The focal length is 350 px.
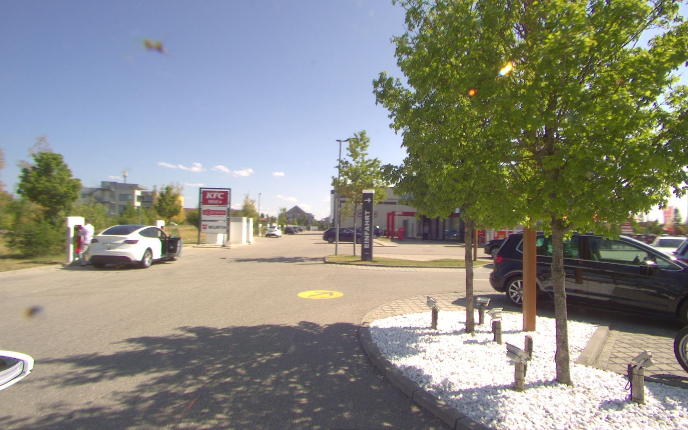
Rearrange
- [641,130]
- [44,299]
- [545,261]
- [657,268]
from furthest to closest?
[44,299] → [545,261] → [657,268] → [641,130]

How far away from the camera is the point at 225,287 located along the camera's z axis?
29.5 feet

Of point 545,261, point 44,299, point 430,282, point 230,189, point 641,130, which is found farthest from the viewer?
point 230,189

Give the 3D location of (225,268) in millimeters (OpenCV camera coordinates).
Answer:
(-4422, 1701, 13138)

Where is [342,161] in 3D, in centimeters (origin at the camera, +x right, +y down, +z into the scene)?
(-9, -288, 1769)

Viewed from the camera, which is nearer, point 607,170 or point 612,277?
point 607,170

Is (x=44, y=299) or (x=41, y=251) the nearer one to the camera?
(x=44, y=299)

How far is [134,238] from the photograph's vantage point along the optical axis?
13131mm

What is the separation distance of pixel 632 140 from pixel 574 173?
813 mm

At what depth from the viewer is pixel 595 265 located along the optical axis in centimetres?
642

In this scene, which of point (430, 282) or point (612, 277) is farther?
point (430, 282)

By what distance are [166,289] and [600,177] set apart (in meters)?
9.01

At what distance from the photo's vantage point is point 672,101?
9.15ft

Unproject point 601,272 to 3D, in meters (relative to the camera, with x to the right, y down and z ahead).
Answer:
(4.60, 0.88, 6.28)

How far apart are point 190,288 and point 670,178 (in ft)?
29.6

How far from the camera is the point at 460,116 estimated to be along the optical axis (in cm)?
290

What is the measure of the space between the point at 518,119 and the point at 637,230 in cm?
129

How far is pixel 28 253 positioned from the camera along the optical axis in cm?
1446

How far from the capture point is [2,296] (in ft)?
25.8

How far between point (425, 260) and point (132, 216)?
7094 cm

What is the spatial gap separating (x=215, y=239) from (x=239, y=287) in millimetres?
21421

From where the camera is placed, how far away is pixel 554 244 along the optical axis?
11.0 feet

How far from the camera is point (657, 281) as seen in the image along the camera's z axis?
5817mm
